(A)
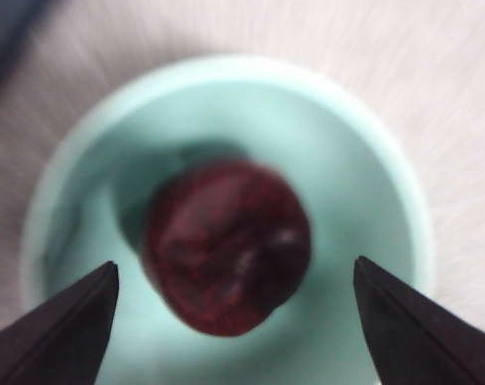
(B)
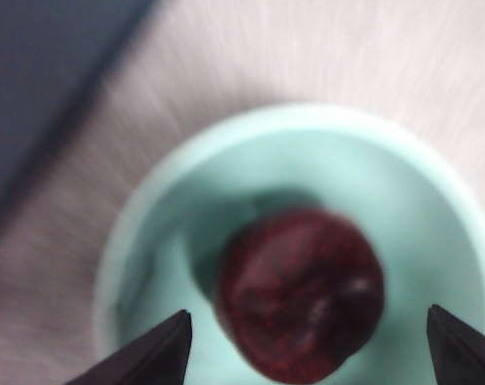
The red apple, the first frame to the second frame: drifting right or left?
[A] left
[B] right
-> B
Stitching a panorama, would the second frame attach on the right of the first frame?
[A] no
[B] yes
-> A
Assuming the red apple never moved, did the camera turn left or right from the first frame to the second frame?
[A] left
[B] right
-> A
